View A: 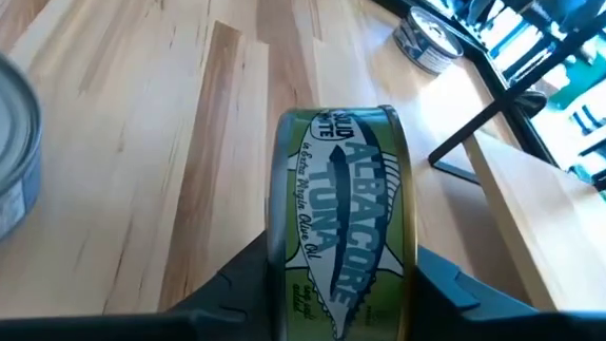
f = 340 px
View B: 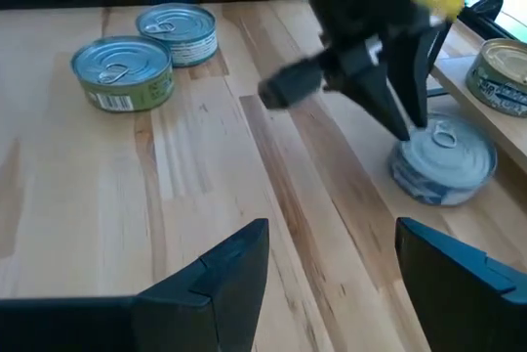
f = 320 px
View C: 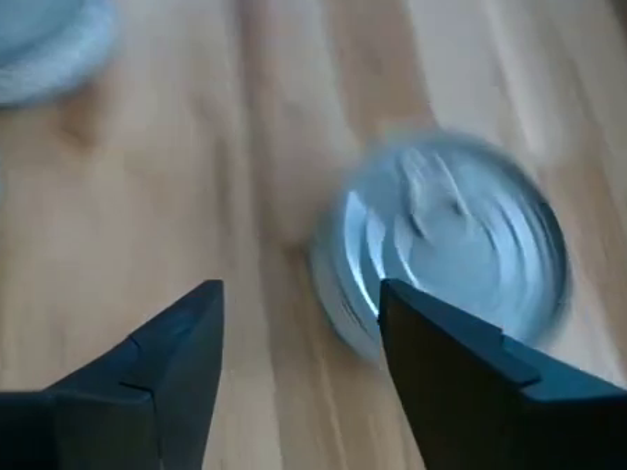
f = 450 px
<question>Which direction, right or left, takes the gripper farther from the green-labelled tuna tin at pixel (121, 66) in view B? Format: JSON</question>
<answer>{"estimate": "right"}</answer>
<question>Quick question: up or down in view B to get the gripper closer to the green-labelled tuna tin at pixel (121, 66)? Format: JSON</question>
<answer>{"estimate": "up"}</answer>
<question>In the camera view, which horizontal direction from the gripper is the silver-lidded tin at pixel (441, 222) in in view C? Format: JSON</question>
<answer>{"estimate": "right"}</answer>
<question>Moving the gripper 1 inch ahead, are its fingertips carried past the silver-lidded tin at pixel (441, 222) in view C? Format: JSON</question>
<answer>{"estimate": false}</answer>
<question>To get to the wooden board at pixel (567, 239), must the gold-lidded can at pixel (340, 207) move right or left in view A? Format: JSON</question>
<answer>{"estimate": "right"}</answer>
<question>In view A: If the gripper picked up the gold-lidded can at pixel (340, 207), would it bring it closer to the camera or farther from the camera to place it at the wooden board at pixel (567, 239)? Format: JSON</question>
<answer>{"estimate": "farther"}</answer>
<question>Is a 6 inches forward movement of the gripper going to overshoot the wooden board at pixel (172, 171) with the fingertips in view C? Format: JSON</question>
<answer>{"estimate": true}</answer>
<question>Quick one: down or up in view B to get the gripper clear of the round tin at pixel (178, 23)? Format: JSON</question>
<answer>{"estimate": "down"}</answer>
